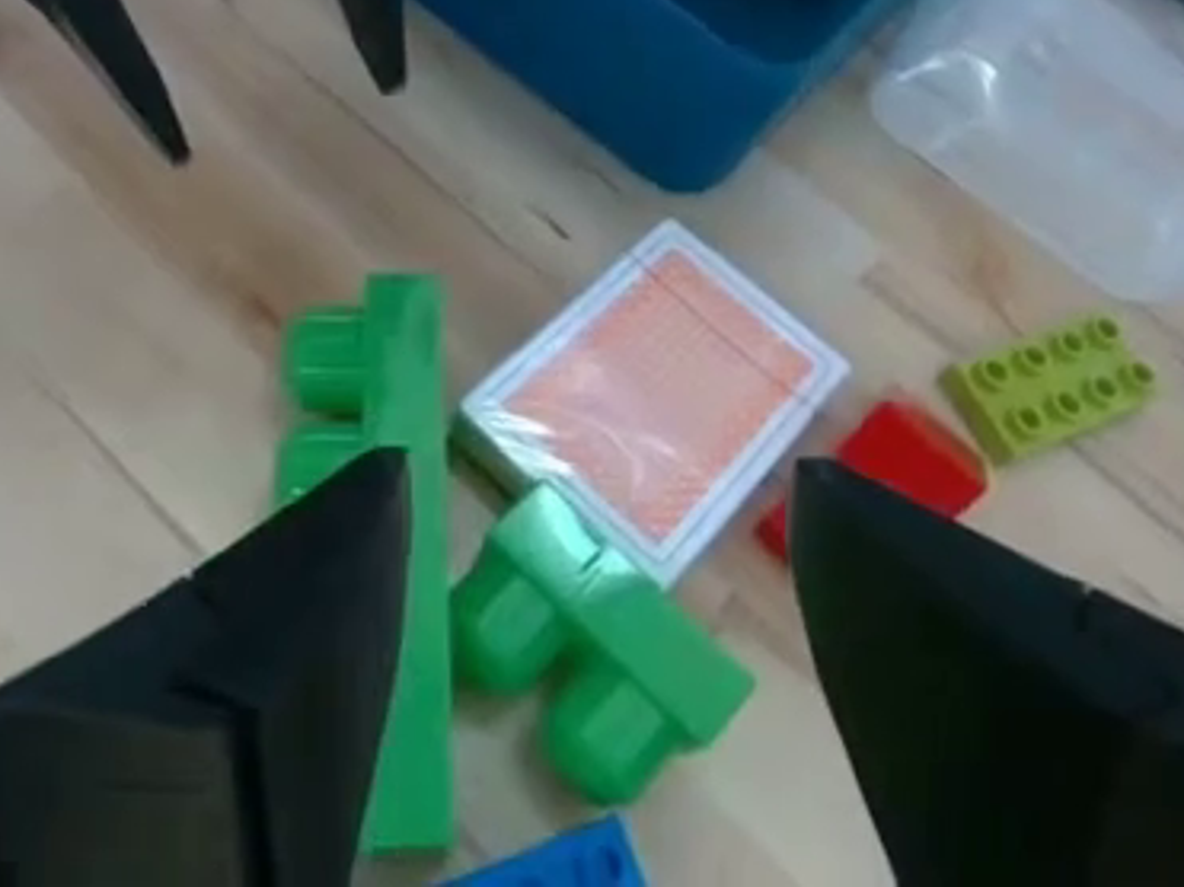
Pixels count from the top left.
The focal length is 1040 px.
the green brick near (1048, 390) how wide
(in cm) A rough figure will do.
3 cm
